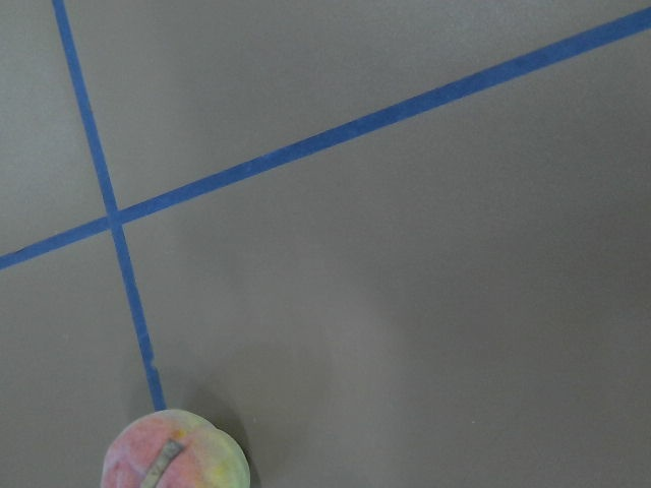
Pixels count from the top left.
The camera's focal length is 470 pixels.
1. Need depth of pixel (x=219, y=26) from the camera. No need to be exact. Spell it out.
twelve inches
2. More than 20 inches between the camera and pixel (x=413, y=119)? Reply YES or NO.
NO
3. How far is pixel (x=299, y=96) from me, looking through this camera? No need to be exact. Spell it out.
eleven inches
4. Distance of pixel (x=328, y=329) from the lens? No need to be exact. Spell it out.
eleven inches
